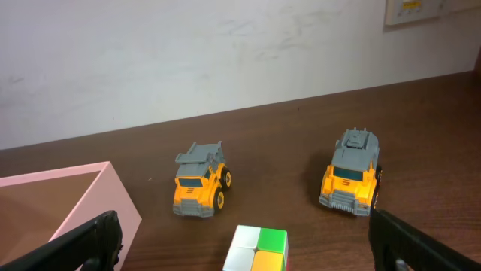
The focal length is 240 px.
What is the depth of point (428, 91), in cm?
53.8
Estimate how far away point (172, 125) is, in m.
0.612
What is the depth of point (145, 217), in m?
0.350
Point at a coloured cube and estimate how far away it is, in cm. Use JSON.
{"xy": [258, 251], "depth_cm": 21.7}
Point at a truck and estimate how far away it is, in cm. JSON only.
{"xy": [203, 176], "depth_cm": 30.7}
